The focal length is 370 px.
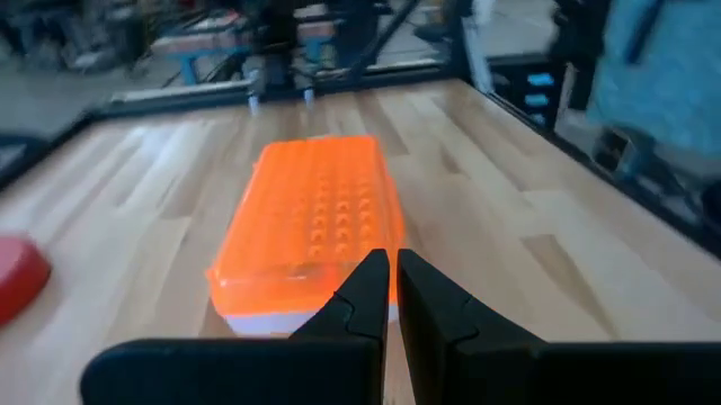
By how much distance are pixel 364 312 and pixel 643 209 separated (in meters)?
0.394

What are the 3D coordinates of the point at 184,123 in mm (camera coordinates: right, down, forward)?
(-329, -153, 668)

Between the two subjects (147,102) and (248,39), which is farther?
(147,102)

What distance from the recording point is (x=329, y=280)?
0.228m

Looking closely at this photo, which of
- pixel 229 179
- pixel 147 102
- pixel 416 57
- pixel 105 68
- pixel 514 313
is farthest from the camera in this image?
pixel 105 68

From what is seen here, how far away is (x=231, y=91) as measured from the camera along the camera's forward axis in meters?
0.760

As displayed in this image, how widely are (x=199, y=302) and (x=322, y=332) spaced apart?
0.905 feet

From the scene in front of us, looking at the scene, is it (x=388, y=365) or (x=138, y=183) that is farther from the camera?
(x=138, y=183)

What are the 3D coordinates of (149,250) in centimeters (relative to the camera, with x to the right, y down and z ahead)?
(-21.3, 4.4, 36.1)

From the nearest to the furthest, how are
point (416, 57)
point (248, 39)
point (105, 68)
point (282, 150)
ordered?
point (282, 150) → point (248, 39) → point (416, 57) → point (105, 68)

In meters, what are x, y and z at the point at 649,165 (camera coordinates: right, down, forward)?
(0.287, -0.040, 0.362)

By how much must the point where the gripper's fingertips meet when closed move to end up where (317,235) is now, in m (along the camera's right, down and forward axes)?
(-0.042, 0.002, 0.144)

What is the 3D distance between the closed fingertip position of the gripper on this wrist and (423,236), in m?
0.239

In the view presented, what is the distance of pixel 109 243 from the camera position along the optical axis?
37.7 centimetres

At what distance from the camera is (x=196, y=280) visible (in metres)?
0.320

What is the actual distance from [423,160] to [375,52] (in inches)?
14.09

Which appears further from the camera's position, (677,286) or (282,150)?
(282,150)

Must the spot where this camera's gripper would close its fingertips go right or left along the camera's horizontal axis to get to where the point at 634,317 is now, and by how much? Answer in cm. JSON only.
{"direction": "right", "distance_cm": 18.1}

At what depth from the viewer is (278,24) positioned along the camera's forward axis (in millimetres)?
647

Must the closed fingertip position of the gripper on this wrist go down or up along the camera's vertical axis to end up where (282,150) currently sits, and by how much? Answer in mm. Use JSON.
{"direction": "up", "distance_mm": 77}

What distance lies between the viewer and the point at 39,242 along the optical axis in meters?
0.388

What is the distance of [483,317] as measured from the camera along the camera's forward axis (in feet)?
0.215

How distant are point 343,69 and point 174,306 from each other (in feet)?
2.077

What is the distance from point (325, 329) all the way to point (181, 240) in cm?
35.7

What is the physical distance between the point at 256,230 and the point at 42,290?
228 millimetres

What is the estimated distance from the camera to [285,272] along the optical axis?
22.7 centimetres

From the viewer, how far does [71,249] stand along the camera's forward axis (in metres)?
0.374
